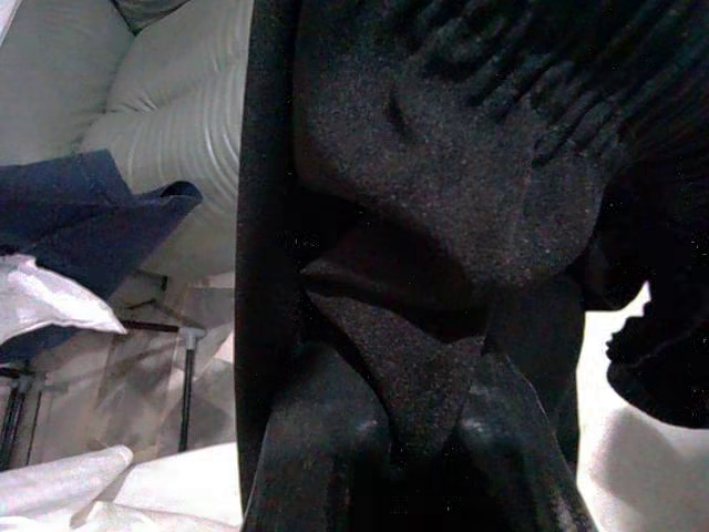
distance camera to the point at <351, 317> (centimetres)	7
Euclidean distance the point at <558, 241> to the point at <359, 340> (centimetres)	3
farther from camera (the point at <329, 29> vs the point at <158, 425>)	point at <158, 425>
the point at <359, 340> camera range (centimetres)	6
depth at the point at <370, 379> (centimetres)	6
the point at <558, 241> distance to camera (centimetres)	6
